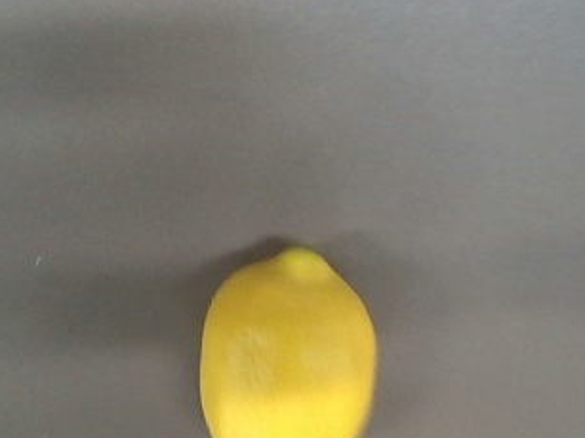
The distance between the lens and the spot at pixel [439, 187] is 10.8 in.
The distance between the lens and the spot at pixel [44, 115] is 10.5 in.
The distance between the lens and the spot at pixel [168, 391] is 11.7 in.
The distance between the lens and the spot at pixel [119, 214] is 10.9 in.
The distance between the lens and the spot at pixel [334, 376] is 9.7 in.
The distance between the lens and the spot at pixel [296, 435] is 9.8 in.
